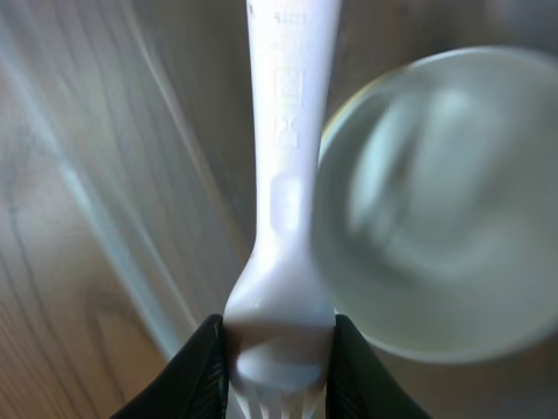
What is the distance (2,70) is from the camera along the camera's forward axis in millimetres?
185

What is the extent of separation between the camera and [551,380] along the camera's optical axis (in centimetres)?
24.2

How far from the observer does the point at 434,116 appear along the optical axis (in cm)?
19.6

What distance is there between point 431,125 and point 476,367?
0.511ft

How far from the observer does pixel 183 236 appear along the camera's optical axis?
0.688ft

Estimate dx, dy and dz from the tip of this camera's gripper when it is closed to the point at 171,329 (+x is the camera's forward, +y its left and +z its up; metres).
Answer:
(0.130, 0.063, -0.038)

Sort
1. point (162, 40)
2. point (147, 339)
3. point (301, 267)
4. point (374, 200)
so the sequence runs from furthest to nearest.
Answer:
1. point (147, 339)
2. point (374, 200)
3. point (162, 40)
4. point (301, 267)

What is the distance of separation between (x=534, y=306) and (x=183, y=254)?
0.668 feet

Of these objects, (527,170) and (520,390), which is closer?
(527,170)

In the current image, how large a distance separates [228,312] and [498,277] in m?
0.18

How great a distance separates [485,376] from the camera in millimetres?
240

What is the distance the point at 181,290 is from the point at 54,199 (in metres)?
0.09

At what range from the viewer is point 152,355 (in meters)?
0.23

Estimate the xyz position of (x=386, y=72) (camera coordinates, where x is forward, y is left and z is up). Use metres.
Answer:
(0.190, -0.054, 0.069)

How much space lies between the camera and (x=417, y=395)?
9.53 inches

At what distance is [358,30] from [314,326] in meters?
0.16

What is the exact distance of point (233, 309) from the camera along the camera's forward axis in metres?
0.09

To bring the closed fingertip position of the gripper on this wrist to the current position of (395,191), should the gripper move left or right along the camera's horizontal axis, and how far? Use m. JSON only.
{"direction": "right", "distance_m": 0.064}

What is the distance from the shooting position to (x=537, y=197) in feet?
0.67

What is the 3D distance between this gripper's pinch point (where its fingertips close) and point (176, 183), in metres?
0.13

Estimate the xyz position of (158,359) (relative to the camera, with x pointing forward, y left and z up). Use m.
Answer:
(0.230, 0.074, -0.092)

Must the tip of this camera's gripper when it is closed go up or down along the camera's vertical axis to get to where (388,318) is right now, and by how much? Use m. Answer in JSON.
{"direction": "down", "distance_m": 0.026}

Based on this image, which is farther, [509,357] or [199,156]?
[509,357]

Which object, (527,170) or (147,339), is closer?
(527,170)

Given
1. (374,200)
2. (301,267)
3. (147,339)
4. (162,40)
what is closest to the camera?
(301,267)

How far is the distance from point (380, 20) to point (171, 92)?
0.359 ft

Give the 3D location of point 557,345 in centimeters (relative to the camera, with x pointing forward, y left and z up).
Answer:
(23.6, -17.4, -8.5)
